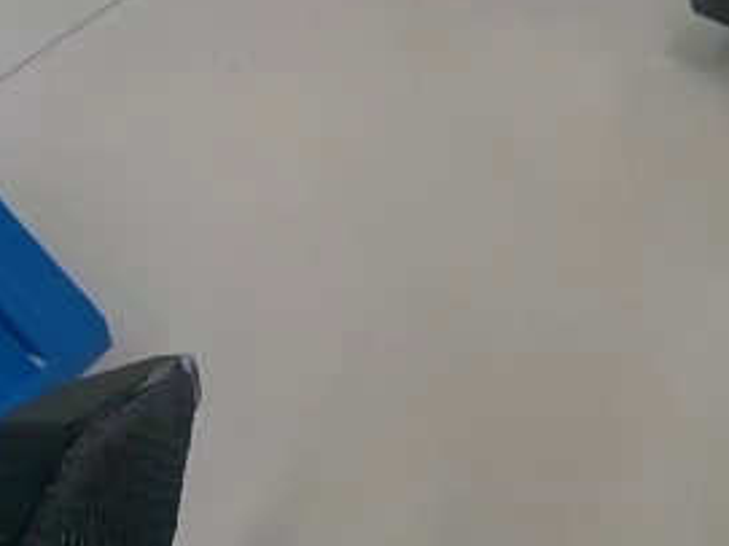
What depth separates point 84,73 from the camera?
359 millimetres

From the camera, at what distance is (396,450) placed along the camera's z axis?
22.7 centimetres

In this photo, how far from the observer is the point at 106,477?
0.269 feet

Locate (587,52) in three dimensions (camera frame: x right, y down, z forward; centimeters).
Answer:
(7.8, -7.7, 36.4)

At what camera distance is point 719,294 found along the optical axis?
264 mm

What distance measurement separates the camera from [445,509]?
8.42 inches

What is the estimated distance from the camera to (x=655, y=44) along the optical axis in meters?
0.365

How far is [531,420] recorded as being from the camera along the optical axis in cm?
23.1

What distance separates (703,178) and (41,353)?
0.200 metres

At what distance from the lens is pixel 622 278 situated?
27.0 cm

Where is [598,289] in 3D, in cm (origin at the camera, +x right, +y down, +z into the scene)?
(6.0, 0.4, 26.6)

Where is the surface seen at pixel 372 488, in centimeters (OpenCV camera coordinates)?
(0.2, 4.4, 21.8)

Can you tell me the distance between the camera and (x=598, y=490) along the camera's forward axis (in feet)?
0.706
